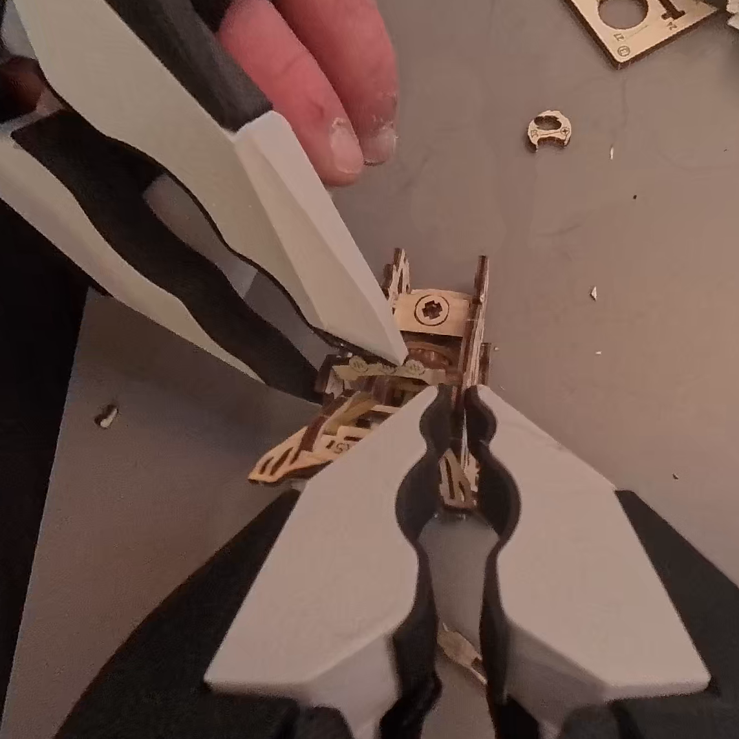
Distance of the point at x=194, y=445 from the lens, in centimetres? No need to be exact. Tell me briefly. Around 22 cm.
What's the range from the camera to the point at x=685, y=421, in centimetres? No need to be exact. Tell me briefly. 18 cm or so.
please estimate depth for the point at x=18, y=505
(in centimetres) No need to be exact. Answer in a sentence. It's roughly 24 cm from the lens.
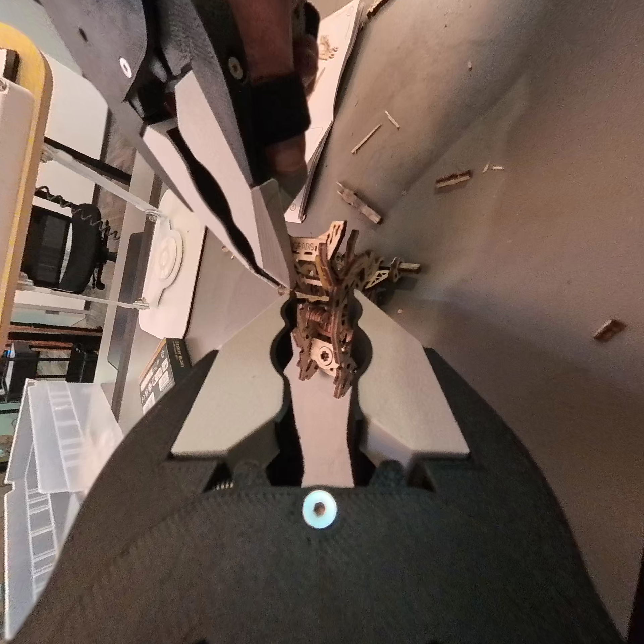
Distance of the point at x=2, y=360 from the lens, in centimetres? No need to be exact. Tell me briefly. Around 138 cm.
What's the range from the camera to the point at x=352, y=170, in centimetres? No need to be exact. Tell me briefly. 21 cm or so.
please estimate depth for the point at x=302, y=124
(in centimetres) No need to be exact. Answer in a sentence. It's roughly 12 cm from the lens.
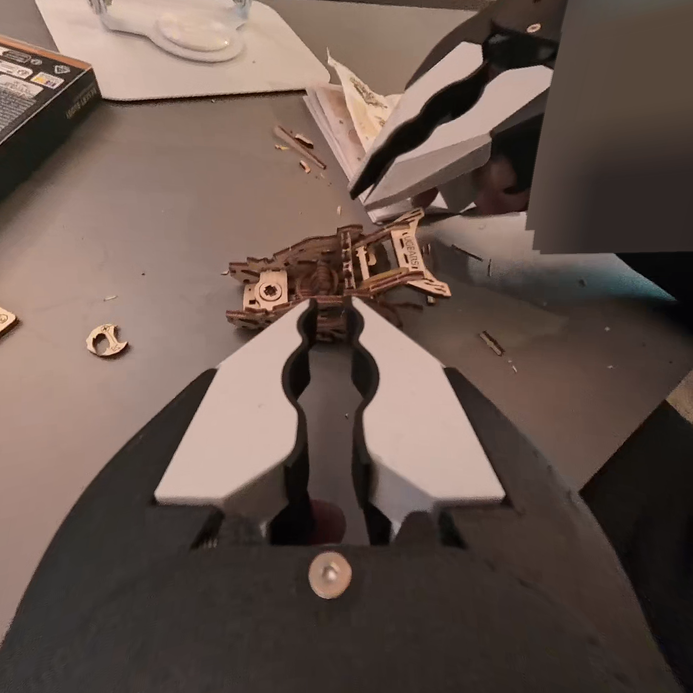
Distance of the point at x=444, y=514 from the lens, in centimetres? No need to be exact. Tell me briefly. Around 6 cm.
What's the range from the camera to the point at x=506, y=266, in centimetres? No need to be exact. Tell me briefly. 28 cm or so.
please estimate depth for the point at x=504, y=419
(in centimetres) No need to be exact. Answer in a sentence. It's roughly 8 cm from the lens.
